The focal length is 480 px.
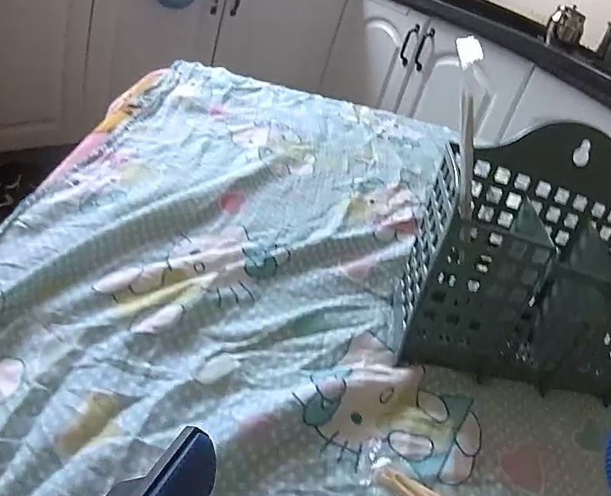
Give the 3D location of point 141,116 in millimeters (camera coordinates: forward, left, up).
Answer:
(505, 186, 147)

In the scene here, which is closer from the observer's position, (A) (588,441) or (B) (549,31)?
(A) (588,441)

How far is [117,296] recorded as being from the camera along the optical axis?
28.4cm

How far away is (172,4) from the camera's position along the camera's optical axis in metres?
1.241

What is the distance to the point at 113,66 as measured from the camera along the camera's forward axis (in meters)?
1.317

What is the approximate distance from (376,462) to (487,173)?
0.611 feet

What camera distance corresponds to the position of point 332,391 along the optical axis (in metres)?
0.242

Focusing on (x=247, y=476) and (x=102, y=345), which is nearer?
(x=247, y=476)

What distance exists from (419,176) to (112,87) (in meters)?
1.194

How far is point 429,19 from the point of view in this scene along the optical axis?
117.6cm

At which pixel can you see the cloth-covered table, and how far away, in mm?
(155, 306), 283 mm

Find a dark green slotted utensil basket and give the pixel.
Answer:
(541, 275)

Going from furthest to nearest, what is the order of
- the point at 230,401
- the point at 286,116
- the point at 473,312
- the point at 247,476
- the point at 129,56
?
1. the point at 129,56
2. the point at 286,116
3. the point at 473,312
4. the point at 230,401
5. the point at 247,476

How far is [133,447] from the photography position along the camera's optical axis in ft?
0.671

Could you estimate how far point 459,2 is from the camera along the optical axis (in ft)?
3.656

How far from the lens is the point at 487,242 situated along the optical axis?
23.5 centimetres

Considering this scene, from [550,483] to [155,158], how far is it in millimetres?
413

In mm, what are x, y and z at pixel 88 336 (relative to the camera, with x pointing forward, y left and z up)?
(255, 127, -46)

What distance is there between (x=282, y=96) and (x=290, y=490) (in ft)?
1.792
